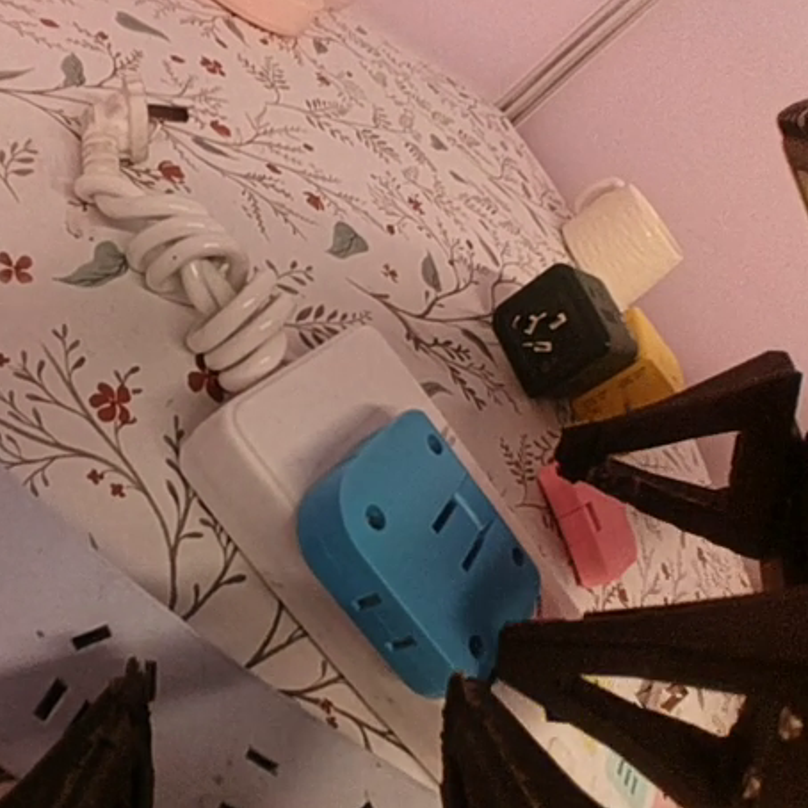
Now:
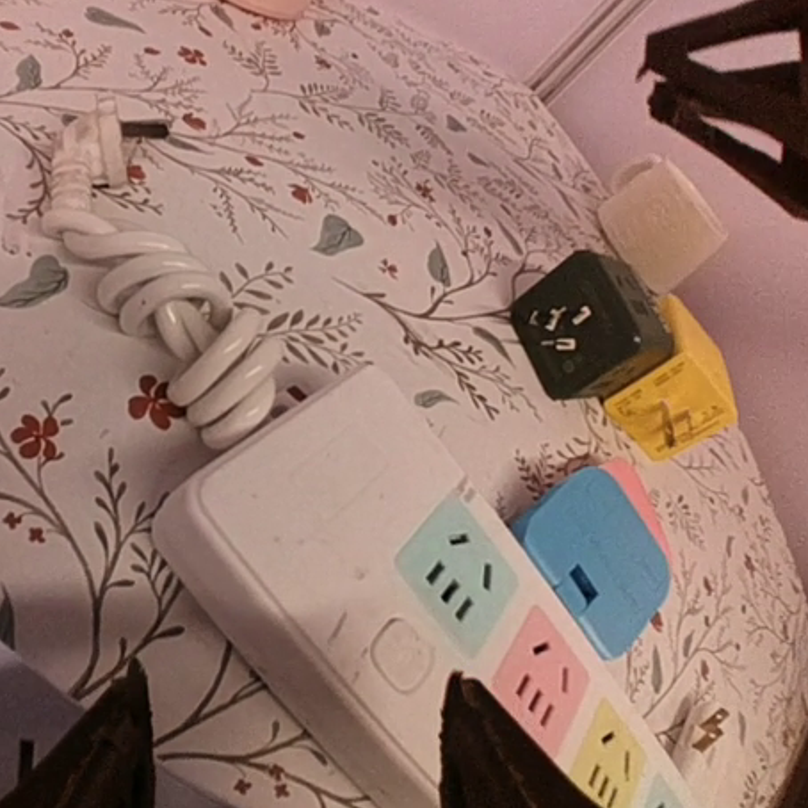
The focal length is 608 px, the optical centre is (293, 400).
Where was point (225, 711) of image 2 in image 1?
[282, 650]
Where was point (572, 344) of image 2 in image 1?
[548, 346]
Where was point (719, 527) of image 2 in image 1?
hidden
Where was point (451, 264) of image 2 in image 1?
[440, 271]
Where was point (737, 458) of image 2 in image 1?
[689, 460]
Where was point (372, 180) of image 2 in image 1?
[372, 192]
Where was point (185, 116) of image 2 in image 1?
[213, 123]
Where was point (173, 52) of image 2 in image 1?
[196, 61]
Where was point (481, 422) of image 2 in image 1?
[471, 412]
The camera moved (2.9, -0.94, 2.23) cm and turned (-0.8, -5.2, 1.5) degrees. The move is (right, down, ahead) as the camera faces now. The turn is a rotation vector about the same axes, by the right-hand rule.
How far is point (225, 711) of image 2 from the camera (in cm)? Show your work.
In image 1: (282, 650)
Lens distortion: too large to triangulate
Estimated depth ≈ 13.1 cm
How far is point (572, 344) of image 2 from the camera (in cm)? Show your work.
In image 1: (548, 346)
Lens distortion: too large to triangulate
Estimated depth ≈ 26.0 cm
